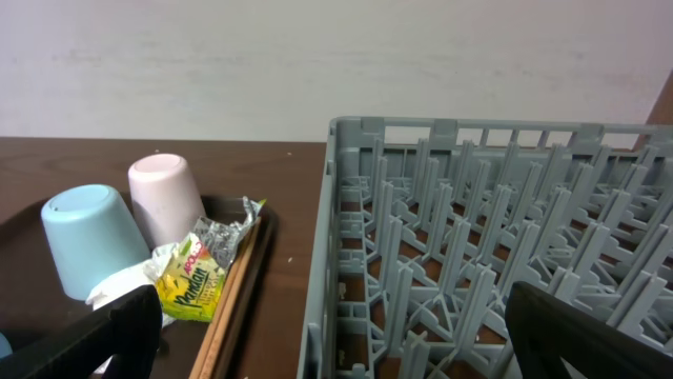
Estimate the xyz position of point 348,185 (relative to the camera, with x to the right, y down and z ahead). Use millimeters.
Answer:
(20, -3, 462)

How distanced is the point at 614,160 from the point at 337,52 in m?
0.403

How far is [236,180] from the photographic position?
497 millimetres

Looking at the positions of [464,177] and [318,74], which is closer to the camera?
[464,177]

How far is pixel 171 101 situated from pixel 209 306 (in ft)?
1.384

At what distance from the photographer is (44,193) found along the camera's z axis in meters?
0.460

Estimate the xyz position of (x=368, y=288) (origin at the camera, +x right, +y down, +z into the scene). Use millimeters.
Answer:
(32, 91, 309)

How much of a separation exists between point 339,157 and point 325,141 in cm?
18.8

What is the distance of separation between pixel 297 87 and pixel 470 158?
30.2cm

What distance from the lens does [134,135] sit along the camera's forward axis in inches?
24.19

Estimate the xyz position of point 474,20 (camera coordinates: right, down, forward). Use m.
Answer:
(0.215, -0.255, 0.515)

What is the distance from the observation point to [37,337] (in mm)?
272

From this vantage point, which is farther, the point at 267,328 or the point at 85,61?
the point at 85,61

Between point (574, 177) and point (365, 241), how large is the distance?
0.244 m

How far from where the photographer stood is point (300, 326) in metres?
0.287

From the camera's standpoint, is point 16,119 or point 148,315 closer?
point 148,315

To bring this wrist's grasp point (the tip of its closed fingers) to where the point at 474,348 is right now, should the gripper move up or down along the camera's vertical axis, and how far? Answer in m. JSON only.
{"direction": "down", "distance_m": 0.084}

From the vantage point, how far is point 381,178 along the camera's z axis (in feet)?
1.360

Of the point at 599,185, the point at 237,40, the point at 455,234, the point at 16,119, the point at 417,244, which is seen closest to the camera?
the point at 455,234

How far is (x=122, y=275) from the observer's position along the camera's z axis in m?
0.295

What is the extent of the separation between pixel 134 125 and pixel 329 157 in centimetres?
45.2

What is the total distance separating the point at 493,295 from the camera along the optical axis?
303mm

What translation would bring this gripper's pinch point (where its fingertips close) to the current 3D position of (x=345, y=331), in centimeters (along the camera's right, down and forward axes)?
(1.0, 8.1, 18.0)

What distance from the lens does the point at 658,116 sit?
1.867 feet

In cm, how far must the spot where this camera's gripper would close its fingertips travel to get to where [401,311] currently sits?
16.6

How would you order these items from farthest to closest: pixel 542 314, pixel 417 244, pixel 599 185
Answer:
pixel 599 185 → pixel 417 244 → pixel 542 314

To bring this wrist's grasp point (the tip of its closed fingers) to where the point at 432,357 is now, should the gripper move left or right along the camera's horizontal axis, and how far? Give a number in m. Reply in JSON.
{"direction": "right", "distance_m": 0.073}
